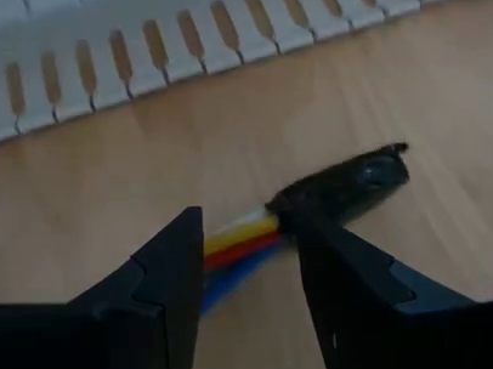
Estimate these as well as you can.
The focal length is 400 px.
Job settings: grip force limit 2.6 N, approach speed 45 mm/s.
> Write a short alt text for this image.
Black gripper fingers around a dark object with colored strands on a wooden surface.
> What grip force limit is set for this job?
2.6 N
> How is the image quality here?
The image is rather dim and soft, with blurry details.
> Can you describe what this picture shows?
Two black gripper fingers are positioned around a dark object with yellow, red and blue wire-like strands, lying on a light wooden surface near a pale slotted strip.
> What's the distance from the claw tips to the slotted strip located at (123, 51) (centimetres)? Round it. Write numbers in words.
Eight centimetres
